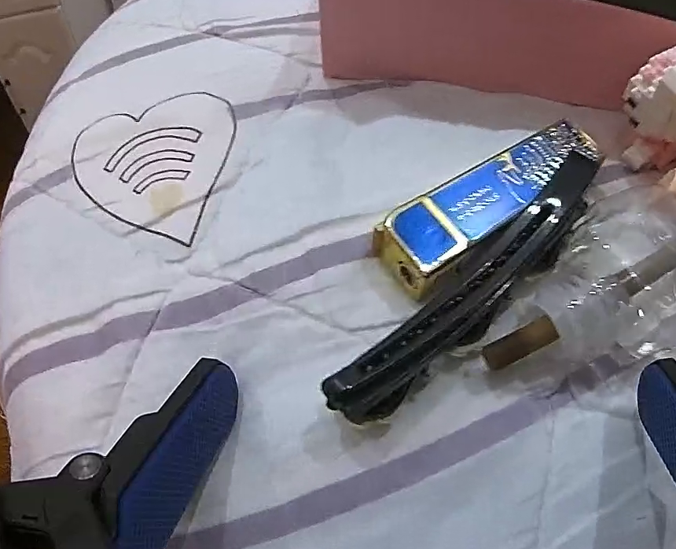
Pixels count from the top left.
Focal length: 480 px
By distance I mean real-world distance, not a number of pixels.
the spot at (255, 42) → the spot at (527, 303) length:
15.2 centimetres
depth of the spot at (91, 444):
11.0 centimetres
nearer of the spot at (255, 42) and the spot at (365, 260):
the spot at (365, 260)
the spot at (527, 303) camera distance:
11.2 centimetres
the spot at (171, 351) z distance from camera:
12.1 centimetres
